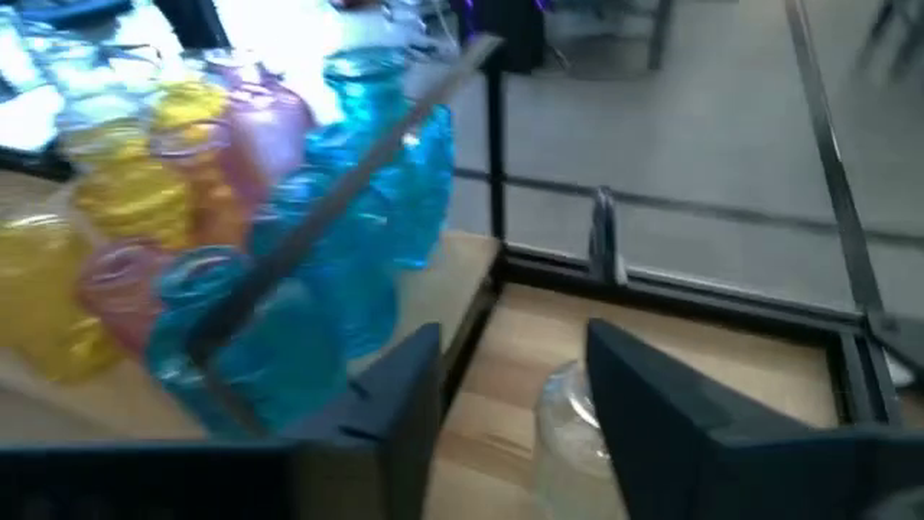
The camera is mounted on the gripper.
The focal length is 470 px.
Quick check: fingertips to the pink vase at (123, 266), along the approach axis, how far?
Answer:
~4.2 inches
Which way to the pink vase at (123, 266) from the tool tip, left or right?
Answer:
Left
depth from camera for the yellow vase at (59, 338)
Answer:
~9.7 inches
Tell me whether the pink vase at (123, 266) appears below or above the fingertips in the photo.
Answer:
Above
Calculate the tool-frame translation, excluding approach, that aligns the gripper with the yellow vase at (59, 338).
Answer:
9.0 inches to the left, 2.7 inches down
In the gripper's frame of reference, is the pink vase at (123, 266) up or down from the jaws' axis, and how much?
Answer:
0.9 inches down
